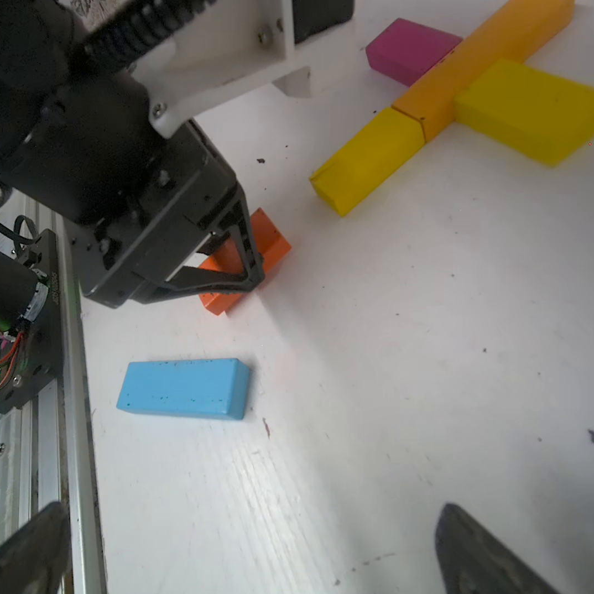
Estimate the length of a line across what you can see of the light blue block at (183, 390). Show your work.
Real size ≈ 3.0 cm
Edge pixels: (182, 416), (186, 360)
Size in pixels = √((186 − 182)² + (416 − 360)²) = 56 px
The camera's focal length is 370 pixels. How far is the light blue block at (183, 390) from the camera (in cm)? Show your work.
Distance from the camera = focal length × real size ÷ size in pixels = 370 × 3.0 ÷ 56 = 19.8 cm
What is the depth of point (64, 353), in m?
0.313
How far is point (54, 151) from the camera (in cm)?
11.9
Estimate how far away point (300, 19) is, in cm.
13.0
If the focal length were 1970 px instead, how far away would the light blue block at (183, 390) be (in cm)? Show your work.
Distance from the camera = focal length × real size ÷ size in pixels = 1970 × 3.0 ÷ 56 = 105.5 cm
